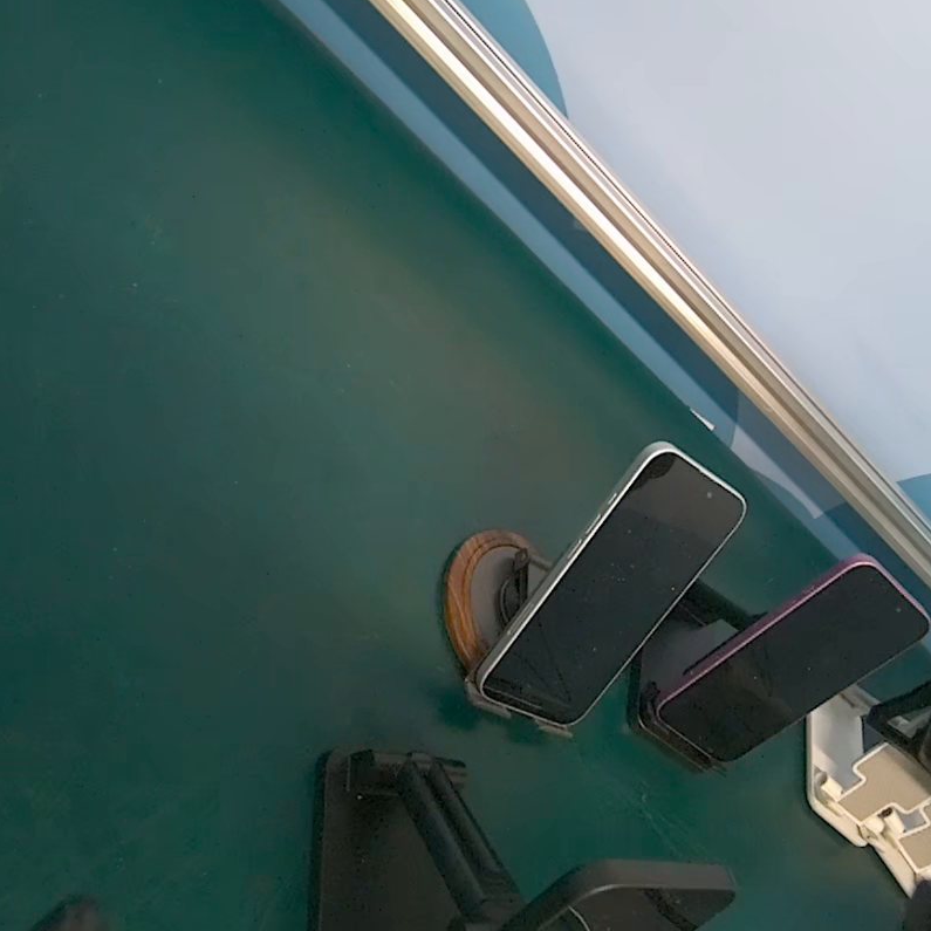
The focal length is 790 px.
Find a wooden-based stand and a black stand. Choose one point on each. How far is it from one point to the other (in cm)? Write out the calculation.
Wooden-based stand: at (478, 594), depth ~ 40.0 cm
Black stand: at (392, 851), depth ~ 32.2 cm
Gap across the image ~ 9.0 cm
Depth gap = 40.0 - 32.2 = 7.8 cm
Total distance = sqrt(gap across the image**2 + depth gap**2) = sqrt(9.0**2 + 7.8**2) = 11.9 cm
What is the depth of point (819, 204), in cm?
53.2
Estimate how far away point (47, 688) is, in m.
0.268
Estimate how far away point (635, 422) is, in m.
0.575
